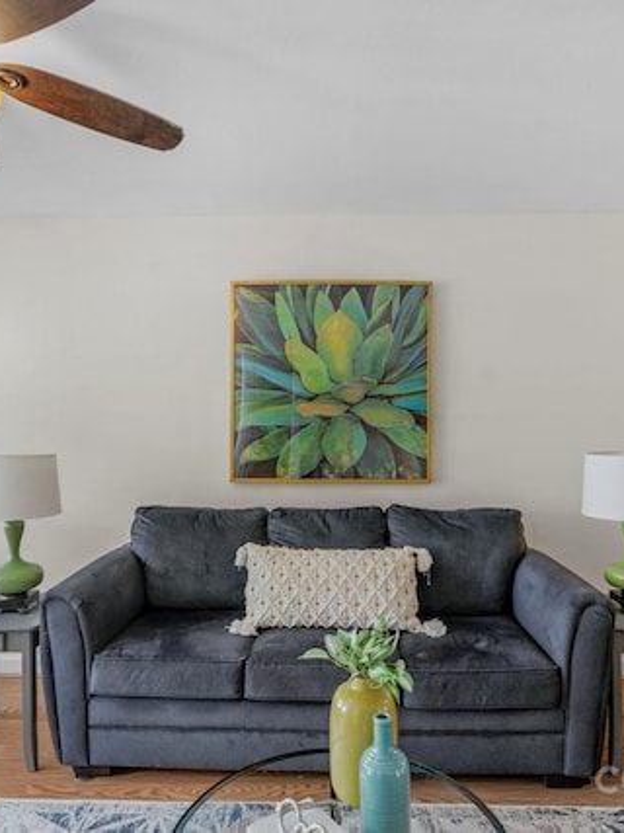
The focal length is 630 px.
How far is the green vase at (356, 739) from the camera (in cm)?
155.4
